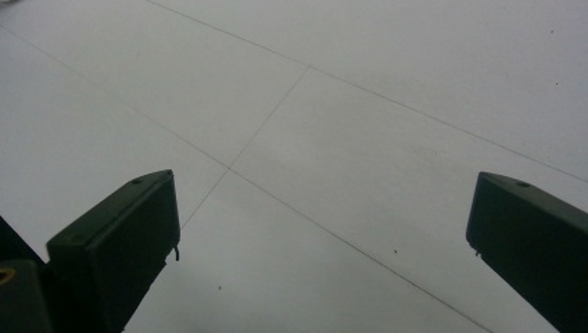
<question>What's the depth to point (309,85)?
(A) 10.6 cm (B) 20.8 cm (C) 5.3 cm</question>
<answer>B</answer>
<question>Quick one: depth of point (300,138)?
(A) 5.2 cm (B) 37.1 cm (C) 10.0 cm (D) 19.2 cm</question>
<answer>D</answer>
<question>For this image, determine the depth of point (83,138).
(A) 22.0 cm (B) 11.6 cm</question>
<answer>A</answer>
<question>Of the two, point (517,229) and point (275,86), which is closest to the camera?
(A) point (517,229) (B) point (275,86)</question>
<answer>A</answer>
